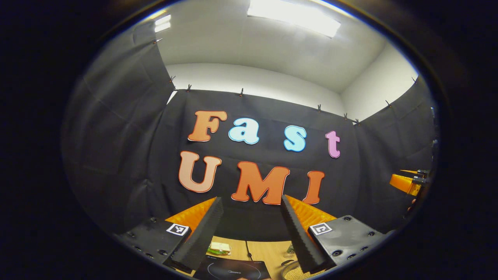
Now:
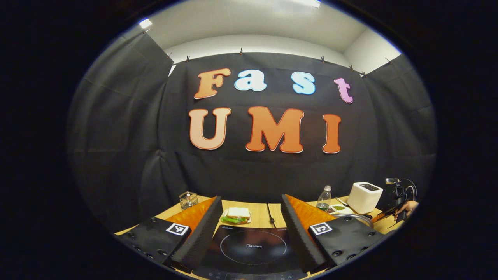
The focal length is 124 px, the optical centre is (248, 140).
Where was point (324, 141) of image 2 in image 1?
[305, 195]
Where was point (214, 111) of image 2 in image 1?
[206, 158]
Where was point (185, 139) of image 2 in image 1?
[174, 176]
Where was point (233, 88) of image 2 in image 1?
[226, 137]
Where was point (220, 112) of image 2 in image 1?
[211, 161]
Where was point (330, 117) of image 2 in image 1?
[314, 174]
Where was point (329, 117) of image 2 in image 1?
[313, 174]
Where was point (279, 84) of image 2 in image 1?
[272, 138]
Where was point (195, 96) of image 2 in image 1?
[189, 137]
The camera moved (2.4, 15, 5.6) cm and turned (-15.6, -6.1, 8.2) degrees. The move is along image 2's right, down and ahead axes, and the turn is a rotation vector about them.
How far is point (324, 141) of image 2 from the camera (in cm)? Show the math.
In image 1: (305, 195)
Lens distortion: too large to triangulate
Estimated depth ≈ 66.7 cm
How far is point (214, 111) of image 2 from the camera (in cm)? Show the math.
In image 1: (206, 158)
Lens distortion: too large to triangulate
Estimated depth ≈ 74.0 cm
